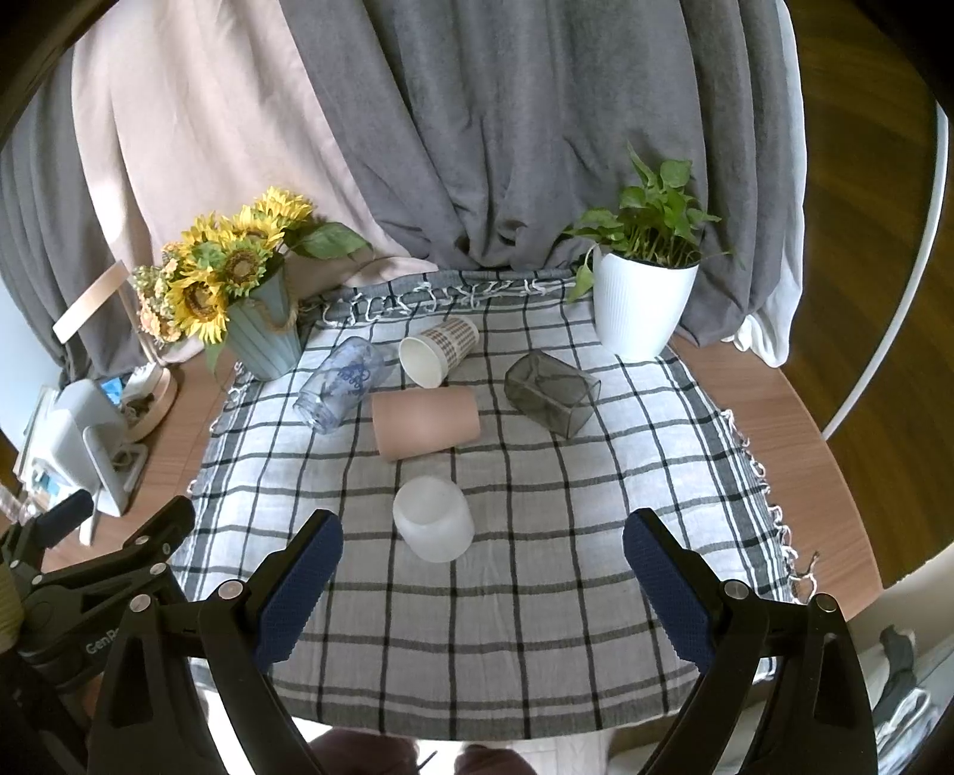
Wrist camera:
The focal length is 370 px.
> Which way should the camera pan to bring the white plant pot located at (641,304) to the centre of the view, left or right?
right
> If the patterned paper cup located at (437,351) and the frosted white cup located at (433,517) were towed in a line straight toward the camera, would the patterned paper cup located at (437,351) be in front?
no
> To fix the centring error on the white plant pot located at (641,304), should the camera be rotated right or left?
right
